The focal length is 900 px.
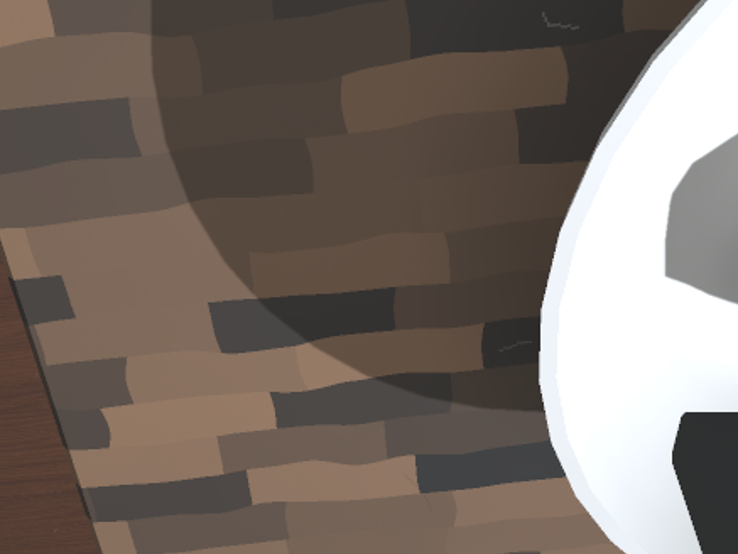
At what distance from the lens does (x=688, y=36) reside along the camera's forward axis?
128mm

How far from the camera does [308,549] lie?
9.43 inches

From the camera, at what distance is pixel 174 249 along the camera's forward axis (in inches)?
7.49

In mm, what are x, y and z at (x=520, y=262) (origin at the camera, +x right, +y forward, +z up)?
(33, 198, 3)

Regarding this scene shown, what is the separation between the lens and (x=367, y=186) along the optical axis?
0.19 metres

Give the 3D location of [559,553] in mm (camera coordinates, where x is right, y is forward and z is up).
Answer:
(50, 246, -73)

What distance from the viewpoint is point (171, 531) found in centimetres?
23.3

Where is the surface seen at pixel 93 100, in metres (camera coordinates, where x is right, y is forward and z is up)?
(-0.054, 0.172, 0.035)

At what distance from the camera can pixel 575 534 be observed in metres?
0.24

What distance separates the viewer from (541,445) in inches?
8.88

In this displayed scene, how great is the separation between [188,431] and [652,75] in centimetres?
13.8

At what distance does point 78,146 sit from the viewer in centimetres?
17.7

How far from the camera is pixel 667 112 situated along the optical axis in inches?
6.49
